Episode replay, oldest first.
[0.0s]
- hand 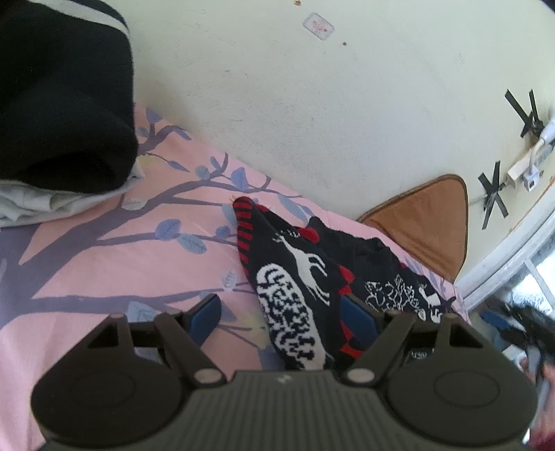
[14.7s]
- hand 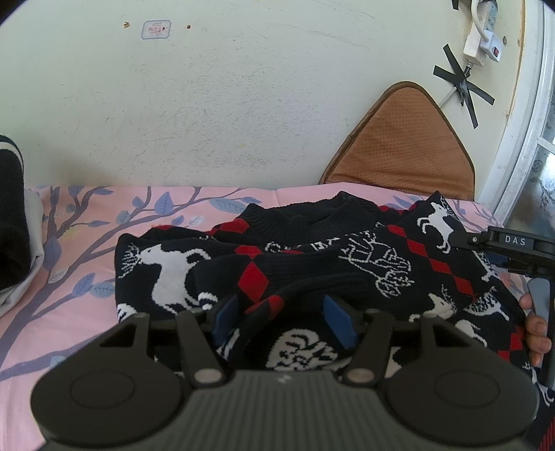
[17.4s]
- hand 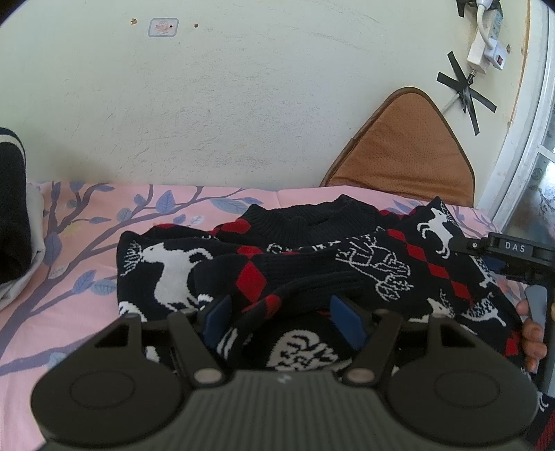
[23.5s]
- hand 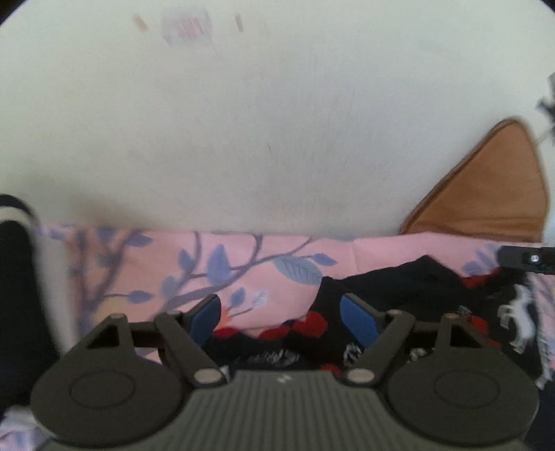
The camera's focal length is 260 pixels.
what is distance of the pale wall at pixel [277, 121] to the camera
The image puts the pale wall at pixel [277, 121] at a depth of 0.205 m.
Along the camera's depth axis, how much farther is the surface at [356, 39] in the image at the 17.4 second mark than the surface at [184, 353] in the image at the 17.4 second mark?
From the camera, the surface at [356, 39] in the image at the 17.4 second mark is more distant than the surface at [184, 353] in the image at the 17.4 second mark by 0.203 m.
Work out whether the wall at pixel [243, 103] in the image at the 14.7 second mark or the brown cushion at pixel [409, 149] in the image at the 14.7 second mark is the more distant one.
Comparing the brown cushion at pixel [409, 149] in the image at the 14.7 second mark and the wall at pixel [243, 103] in the image at the 14.7 second mark, the more distant object is the brown cushion.
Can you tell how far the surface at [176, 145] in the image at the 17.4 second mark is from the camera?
The estimated depth of the surface at [176, 145] in the image at the 17.4 second mark from the camera is 0.306 m.
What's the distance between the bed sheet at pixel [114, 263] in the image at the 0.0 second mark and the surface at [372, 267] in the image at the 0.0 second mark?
The actual distance between the bed sheet at pixel [114, 263] in the image at the 0.0 second mark and the surface at [372, 267] in the image at the 0.0 second mark is close to 0.307 m.
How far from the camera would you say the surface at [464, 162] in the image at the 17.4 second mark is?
The surface at [464, 162] in the image at the 17.4 second mark lies at roughly 0.454 m from the camera.
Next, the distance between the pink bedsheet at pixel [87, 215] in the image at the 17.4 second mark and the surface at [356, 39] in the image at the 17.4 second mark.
Measured in 3D, the distance from the pink bedsheet at pixel [87, 215] in the image at the 17.4 second mark to the surface at [356, 39] in the image at the 17.4 second mark is 0.416 m.
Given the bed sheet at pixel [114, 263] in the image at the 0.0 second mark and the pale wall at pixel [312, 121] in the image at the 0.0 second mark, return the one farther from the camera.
Of the bed sheet at pixel [114, 263] in the image at the 0.0 second mark and the pale wall at pixel [312, 121] in the image at the 0.0 second mark, the more distant from the viewpoint is the pale wall.
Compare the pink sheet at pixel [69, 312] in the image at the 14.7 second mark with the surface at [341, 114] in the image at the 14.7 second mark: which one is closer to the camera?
The pink sheet at pixel [69, 312] in the image at the 14.7 second mark and the surface at [341, 114] in the image at the 14.7 second mark differ in depth, and the closer of them is the pink sheet at pixel [69, 312] in the image at the 14.7 second mark.
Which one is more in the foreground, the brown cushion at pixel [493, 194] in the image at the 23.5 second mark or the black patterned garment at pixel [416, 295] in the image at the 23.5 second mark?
Looking at the brown cushion at pixel [493, 194] in the image at the 23.5 second mark and the black patterned garment at pixel [416, 295] in the image at the 23.5 second mark, what sits nearer the lens is the black patterned garment.
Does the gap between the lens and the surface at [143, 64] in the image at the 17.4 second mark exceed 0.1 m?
yes
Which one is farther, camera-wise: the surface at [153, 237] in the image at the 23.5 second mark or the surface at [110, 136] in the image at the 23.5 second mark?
Between the surface at [153, 237] in the image at the 23.5 second mark and the surface at [110, 136] in the image at the 23.5 second mark, the object deeper in the scene is the surface at [153, 237] in the image at the 23.5 second mark.
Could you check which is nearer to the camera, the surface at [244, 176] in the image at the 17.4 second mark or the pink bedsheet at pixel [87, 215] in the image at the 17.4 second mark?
Of the surface at [244, 176] in the image at the 17.4 second mark and the pink bedsheet at pixel [87, 215] in the image at the 17.4 second mark, the one in front from the camera's view is the pink bedsheet at pixel [87, 215] in the image at the 17.4 second mark.
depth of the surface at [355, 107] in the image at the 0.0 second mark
The image puts the surface at [355, 107] in the image at the 0.0 second mark at a depth of 0.318 m.
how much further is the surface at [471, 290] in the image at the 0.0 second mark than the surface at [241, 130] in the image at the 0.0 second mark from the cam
Seen from the camera, the surface at [471, 290] in the image at the 0.0 second mark lies further off than the surface at [241, 130] in the image at the 0.0 second mark by about 0.345 m.
